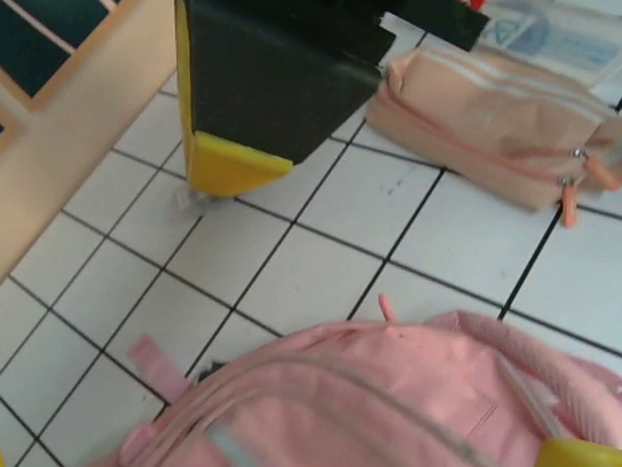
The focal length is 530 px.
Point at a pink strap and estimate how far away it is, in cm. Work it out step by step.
Position in the image: (161, 375)
Edges: (144, 382), (169, 360)
Size in pixels = sqrt((169 - 144)**2 + (382 - 360)**2) = 33 px
Real size ~ 3.0 cm
Distance from the camera = focal length * real size / size in pixels = 530 * 3.0 / 33 = 48.2 cm
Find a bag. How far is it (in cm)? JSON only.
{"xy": [518, 127], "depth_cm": 42.9}
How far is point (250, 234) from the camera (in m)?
0.510
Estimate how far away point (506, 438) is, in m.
0.279
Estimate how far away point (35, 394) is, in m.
0.519
